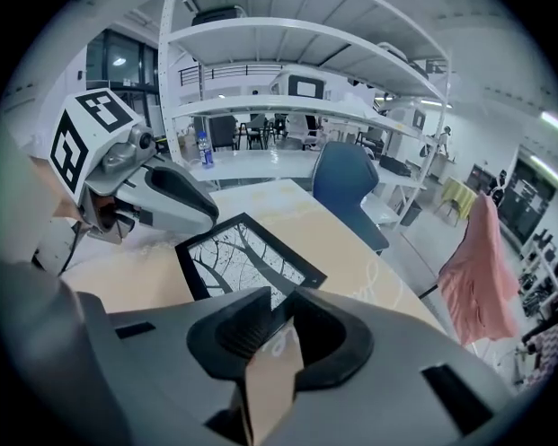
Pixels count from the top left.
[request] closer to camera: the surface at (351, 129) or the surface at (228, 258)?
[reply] the surface at (228, 258)
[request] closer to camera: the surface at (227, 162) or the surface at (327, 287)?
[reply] the surface at (327, 287)
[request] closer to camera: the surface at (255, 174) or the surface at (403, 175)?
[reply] the surface at (255, 174)
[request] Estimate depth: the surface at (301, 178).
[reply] 84.4 centimeters
